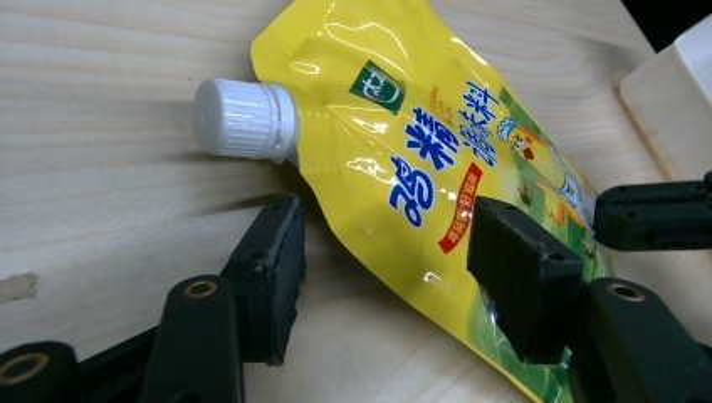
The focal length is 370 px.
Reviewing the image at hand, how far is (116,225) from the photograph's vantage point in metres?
0.10

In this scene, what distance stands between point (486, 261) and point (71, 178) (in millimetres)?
109

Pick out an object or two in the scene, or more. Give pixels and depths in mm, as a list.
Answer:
- white screw cap (244, 118): 99 mm
- pouch (403, 151): 113 mm
- tray (672, 101): 295 mm

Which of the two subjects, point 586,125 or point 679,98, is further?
point 679,98

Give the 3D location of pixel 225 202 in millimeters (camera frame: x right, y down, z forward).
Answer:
(-40, 0, 113)

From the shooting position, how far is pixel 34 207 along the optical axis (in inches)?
3.49

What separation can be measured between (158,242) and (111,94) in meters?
0.05

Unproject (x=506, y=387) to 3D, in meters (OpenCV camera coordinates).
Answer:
(0.057, 0.071, 0.139)

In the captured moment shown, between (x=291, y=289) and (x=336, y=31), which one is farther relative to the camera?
(x=336, y=31)

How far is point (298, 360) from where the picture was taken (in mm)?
105

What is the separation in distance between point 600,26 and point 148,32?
440 millimetres

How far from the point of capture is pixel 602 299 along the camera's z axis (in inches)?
2.43

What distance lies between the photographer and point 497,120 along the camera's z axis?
176mm

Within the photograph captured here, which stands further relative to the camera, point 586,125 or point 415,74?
point 586,125

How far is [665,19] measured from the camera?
0.52m

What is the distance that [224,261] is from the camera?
0.11m

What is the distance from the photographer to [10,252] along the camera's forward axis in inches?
3.29

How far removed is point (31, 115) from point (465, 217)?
0.417ft
